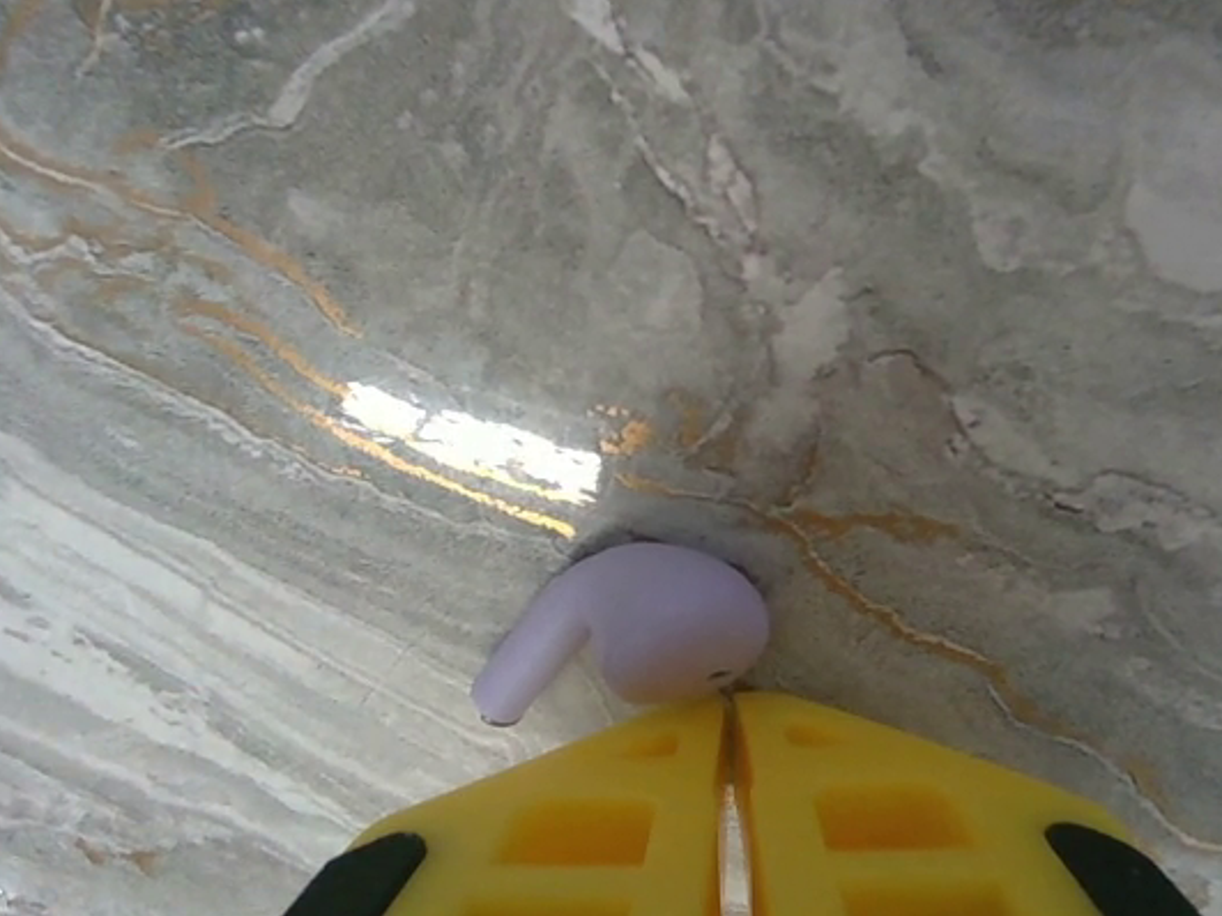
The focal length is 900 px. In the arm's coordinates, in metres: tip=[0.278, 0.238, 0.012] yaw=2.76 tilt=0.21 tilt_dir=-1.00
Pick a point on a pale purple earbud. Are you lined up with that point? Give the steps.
Pale purple earbud: pixel (670, 620)
Where the gripper would land: (733, 732)
Gap right in the picture ≈ -0.004 m
Gap up in the picture ≈ 0.017 m
Picture right, in the arm's axes = (cos(yaw), sin(yaw)) = (cos(2.76), sin(2.76)) = (-0.928, 0.372)
Picture up, in the arm's axes = (-sin(yaw), cos(yaw)) = (-0.372, -0.928)
Move = gap right · picture right + gap up · picture up = -0.004 · (-0.928, 0.372) + 0.017 · (-0.372, -0.928) = (-0.003, -0.017) m
New position = tip + move = (0.278, 0.238) + (-0.003, -0.017) = (0.275, 0.221) m
Length of the move = √((-0.003)² + (-0.017)²) = 0.017 m
Lined up (within 0.02 m)? 0.017 < 0.02, so yes
